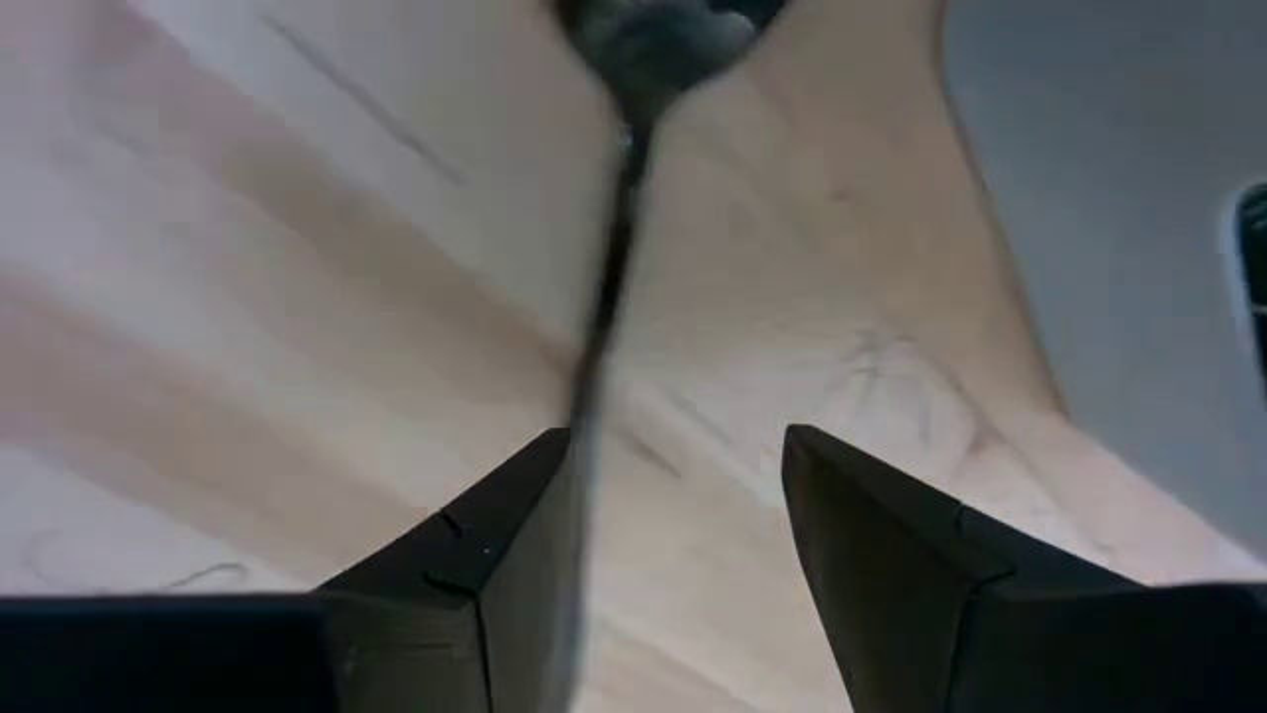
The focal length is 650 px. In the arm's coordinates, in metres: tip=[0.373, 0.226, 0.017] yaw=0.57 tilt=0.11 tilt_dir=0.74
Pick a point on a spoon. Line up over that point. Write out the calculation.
Spoon: at (608, 276)
Where the gripper would land: (670, 407)
Error right in the image ≈ -0.011 m
Error up in the image ≈ 0.027 m
Image right, in the arm's axes = (cos(yaw), sin(yaw)) = (cos(0.57), sin(0.57)) = (0.842, 0.540)
Image up, in the arm's axes = (-sin(yaw), cos(yaw)) = (-0.540, 0.842)
Move = error right · image right + error up · image up = -0.011 · (0.842, 0.540) + 0.027 · (-0.540, 0.842) = (-0.024, 0.017) m
Target = tip + move = (0.373, 0.226) + (-0.024, 0.017) = (0.349, 0.243) m
Distance to move = √((-0.024)² + 0.017²) = 0.029 m
Lined up already (within 0.02 m)? 0.029 ≥ 0.02, so no
